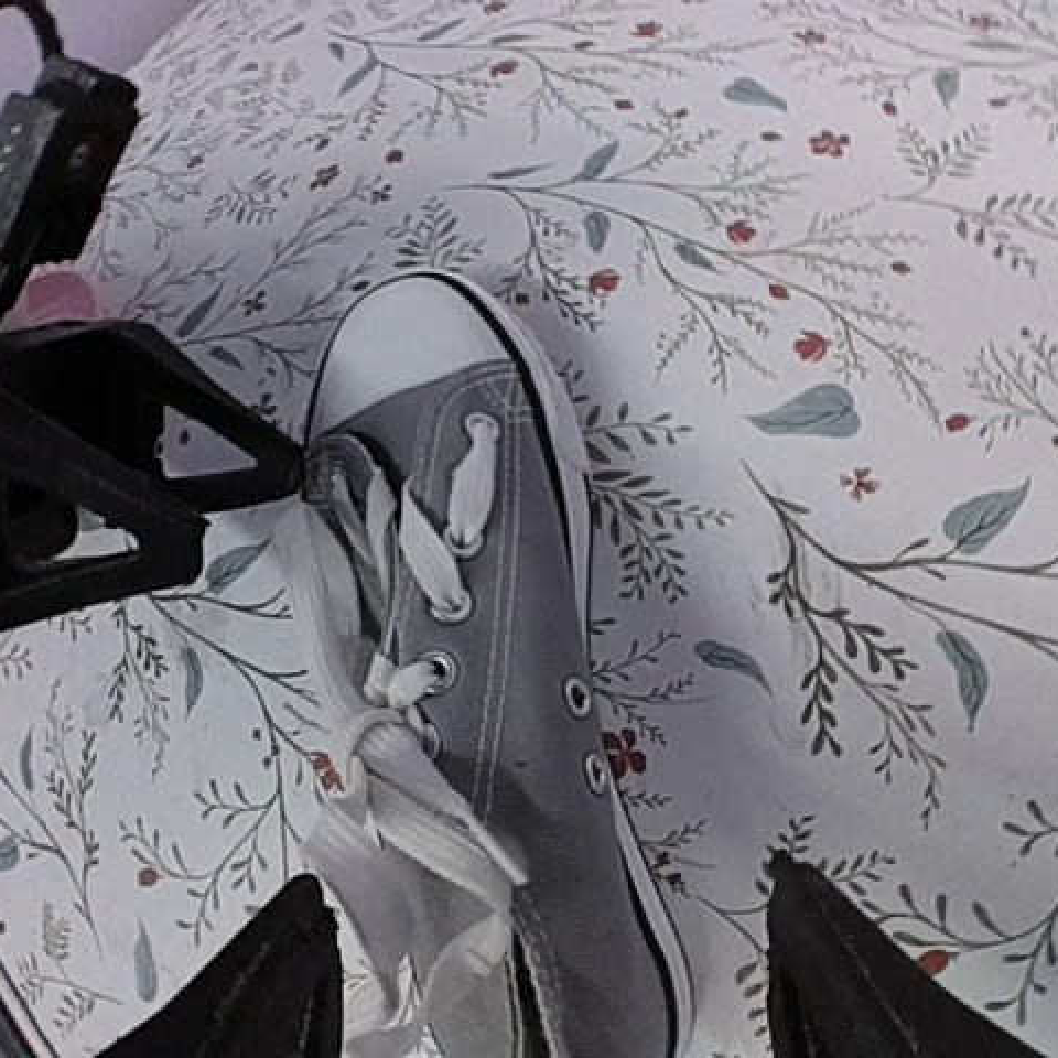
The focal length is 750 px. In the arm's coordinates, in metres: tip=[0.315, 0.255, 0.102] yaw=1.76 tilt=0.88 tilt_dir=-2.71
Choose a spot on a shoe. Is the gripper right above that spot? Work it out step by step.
Shoe: at (474, 847)
Going straight down, the gripper lands at: (662, 867)
Error right in the picture: about -0.025 m
Error up in the picture: about 0.008 m
Picture right, in the arm's axes = (cos(yaw), sin(yaw)) = (cos(1.76), sin(1.76)) = (-0.188, 0.982)
Picture up, in the arm's axes = (-sin(yaw), cos(yaw)) = (-0.982, -0.188)
Move = error right * picture right + error up * picture up = -0.025 * (-0.188, 0.982) + 0.008 * (-0.982, -0.188) = (-0.003, -0.026) m
Target = tip + move = (0.315, 0.255) + (-0.003, -0.026) = (0.312, 0.229) m
Distance to move = sqrt((-0.003)^2 + (-0.026)^2) = 0.026 m
Lined up (within 0.02 m)? 0.026 >= 0.02, so no
